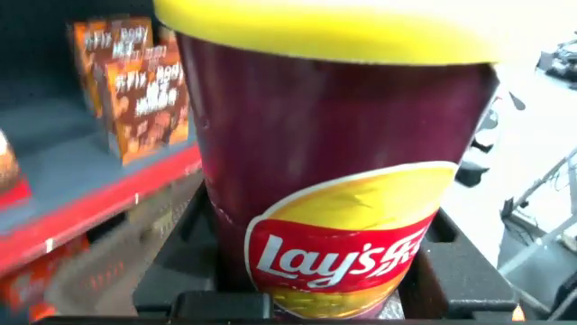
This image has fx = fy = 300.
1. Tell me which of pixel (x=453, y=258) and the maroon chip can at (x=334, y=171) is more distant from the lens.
Pixel (x=453, y=258).
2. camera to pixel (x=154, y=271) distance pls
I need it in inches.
~2.9 inches.
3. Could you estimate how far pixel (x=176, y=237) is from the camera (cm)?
~8.4 centimeters.
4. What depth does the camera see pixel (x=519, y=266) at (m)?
~1.516 meters.
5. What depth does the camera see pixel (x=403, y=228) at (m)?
~0.064 meters.
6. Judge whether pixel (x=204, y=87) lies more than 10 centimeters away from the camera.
No.
